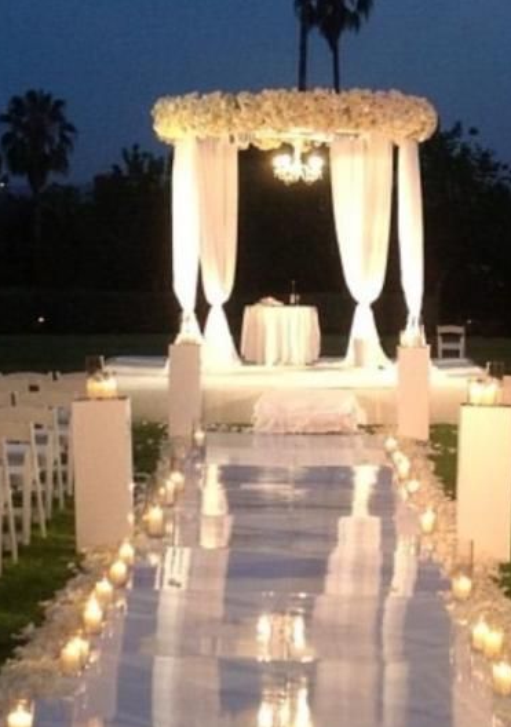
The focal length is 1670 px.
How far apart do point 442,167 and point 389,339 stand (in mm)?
7463

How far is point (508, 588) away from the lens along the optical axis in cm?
870

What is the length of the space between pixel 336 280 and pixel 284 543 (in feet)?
83.6

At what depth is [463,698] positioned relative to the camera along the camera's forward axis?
631 centimetres

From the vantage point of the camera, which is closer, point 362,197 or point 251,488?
point 251,488

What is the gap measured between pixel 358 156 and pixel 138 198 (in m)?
21.0

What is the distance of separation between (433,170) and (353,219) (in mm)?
20294

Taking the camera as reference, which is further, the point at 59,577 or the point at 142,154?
the point at 142,154

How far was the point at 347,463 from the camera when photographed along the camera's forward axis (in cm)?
1359

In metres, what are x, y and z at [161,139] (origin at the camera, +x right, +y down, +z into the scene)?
(-1.04, -2.50, 18.68)

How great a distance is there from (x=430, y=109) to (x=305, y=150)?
2343mm

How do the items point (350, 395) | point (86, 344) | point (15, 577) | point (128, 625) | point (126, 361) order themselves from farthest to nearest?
point (86, 344) → point (126, 361) → point (350, 395) → point (15, 577) → point (128, 625)

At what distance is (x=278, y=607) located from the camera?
26.2 feet

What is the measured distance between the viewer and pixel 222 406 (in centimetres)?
1701

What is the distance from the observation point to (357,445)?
14922 millimetres

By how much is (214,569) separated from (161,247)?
28.8 meters

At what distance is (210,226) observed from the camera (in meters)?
18.8

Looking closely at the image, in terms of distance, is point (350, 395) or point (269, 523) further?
point (350, 395)

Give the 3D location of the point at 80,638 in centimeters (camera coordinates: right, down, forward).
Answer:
(-75, 117, 715)

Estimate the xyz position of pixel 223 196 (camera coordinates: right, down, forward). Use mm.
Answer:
(-353, -1868, 18668)

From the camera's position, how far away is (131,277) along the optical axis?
37.9 metres

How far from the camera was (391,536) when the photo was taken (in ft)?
32.9

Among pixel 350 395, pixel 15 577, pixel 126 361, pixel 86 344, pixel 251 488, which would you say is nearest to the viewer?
pixel 15 577
